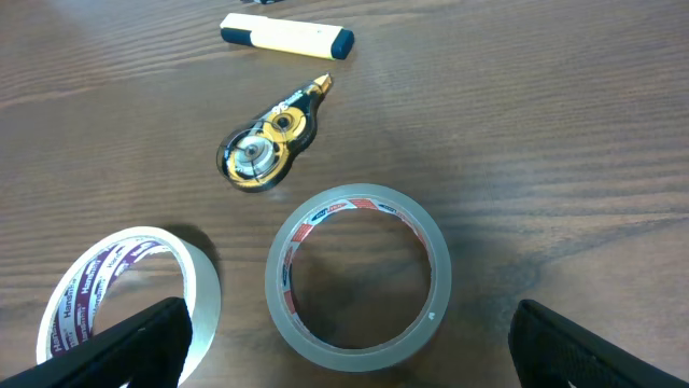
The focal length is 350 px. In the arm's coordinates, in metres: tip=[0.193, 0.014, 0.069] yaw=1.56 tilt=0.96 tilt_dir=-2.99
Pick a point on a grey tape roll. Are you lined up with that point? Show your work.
Grey tape roll: pixel (374, 197)
Where the gripper would land if it went straight down: (379, 343)
Gap right in the image ≈ -0.001 m
Gap up in the image ≈ 0.073 m
Image right, in the arm's axes = (cos(yaw), sin(yaw)) = (cos(1.56), sin(1.56)) = (0.011, 1.000)
Image up, in the arm's axes = (-sin(yaw), cos(yaw)) = (-1.000, 0.011)
Move = gap right × image right + gap up × image up = -0.001 × (0.011, 1.000) + 0.073 × (-1.000, 0.011) = (-0.073, 0.000) m
New position = tip + move = (0.193, 0.014) + (-0.073, 0.000) = (0.120, 0.014) m
Distance to move = √((-0.073)² + 0.000²) = 0.073 m
Lined up (within 0.02 m)? 0.073 ≥ 0.02, so no
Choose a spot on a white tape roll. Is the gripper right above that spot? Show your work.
White tape roll: pixel (66, 329)
Where the gripper would land if it went straight down: (379, 343)
Gap right in the image ≈ -0.172 m
Gap up in the image ≈ 0.007 m
Image right, in the arm's axes = (cos(yaw), sin(yaw)) = (cos(1.56), sin(1.56)) = (0.011, 1.000)
Image up, in the arm's axes = (-sin(yaw), cos(yaw)) = (-1.000, 0.011)
Move = gap right × image right + gap up × image up = -0.172 × (0.011, 1.000) + 0.007 × (-1.000, 0.011) = (-0.009, -0.172) m
New position = tip + move = (0.193, 0.014) + (-0.009, -0.172) = (0.184, -0.158) m
Distance to move = √((-0.009)² + (-0.172)²) = 0.172 m
Lined up (within 0.02 m)? 0.172 ≥ 0.02, so no
